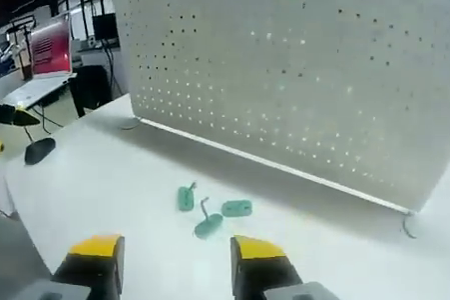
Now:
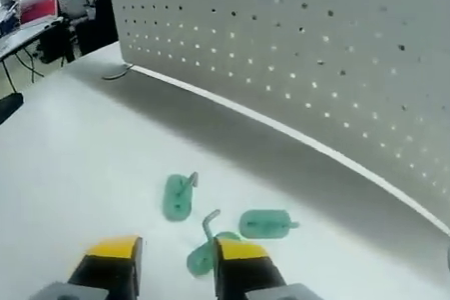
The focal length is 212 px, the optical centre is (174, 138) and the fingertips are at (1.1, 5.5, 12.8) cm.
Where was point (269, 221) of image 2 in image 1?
[239, 206]
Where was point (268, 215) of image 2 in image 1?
[239, 203]
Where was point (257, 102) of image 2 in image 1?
[239, 143]
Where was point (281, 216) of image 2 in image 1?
[245, 202]
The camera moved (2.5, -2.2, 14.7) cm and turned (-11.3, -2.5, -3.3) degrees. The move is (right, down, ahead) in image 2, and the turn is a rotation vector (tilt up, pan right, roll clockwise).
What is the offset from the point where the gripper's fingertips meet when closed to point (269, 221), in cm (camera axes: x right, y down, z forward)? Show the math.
Match in image 1: (239, 206)
Lens distortion: significant, but it mostly cancels in the depth
Corrected for the turn = (239, 206) rotated by (11.3, 2.5, 3.3) degrees = (243, 166)
Parallax in y = 166 − 221 = -55 px
Pixels from centre = 166 − 138 = 28 px
Depth = (focal length × move down − pixels from centre × move ahead) ÷ parallax = (212 × (-2.2) − 28 × 14.7) ÷ (-55) = (-466.4 − 411.6) ÷ (-55) = -878 ÷ (-55) = 16.0 cm
Right of the camera ≈ 8.2 cm
Down from the camera ≈ 7.1 cm
Offset = (right, down, depth) − fingertips = (8.2, 7.1, 16.0) − (1.1, 5.5, 12.8) = (7.1, 1.6, 3.2) cm
Is that point where the fingertips would close? no
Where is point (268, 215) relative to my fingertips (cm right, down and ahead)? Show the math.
Match in image 1: (239, 203)
Lens distortion: significant, but it mostly cancels in the depth
Corrected for the turn = (239, 203) rotated by (11.3, 2.5, 3.3) degrees = (244, 164)
Parallax in y = 164 − 215 = -51 px
Pixels from centre = 164 − 138 = 26 px
Depth = (focal length × move down − pixels from centre × move ahead) ÷ parallax = (212 × (-2.2) − 26 × 14.7) ÷ (-51) = (-466.4 − 382.2) ÷ (-51) = -848.6 ÷ (-51) = 16.6 cm
Right of the camera ≈ 8.4 cm
Down from the camera ≈ 6.8 cm
Offset = (right, down, depth) − fingertips = (8.4, 6.8, 16.6) − (1.1, 5.5, 12.8) = (7.3, 1.3, 3.8) cm
Is that point where the fingertips would close? no
